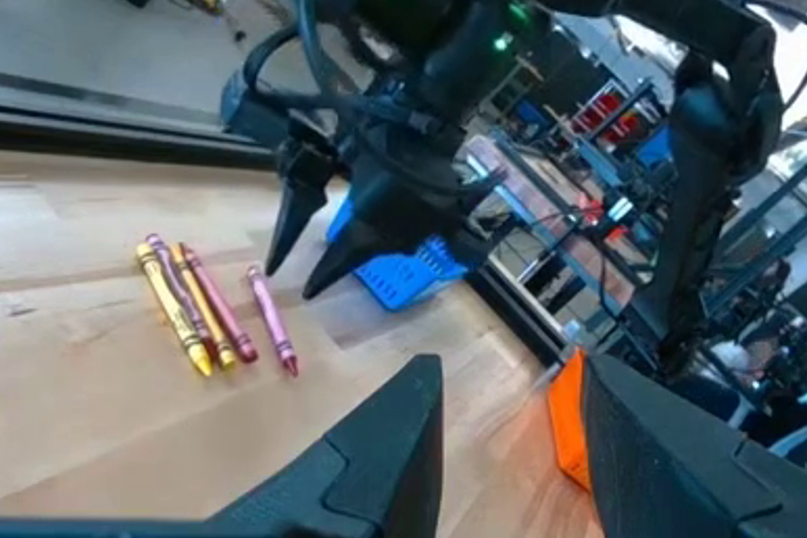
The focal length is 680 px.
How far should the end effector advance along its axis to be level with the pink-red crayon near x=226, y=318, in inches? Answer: 10.2 in
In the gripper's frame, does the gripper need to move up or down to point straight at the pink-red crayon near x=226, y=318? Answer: down
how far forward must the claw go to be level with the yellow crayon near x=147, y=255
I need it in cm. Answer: 26.7 cm
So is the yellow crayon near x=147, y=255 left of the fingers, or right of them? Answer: left
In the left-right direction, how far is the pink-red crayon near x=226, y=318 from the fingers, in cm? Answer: 14.5 cm to the left
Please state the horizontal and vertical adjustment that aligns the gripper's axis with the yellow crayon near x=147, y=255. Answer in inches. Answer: 7.4 in to the left / 2.6 in down
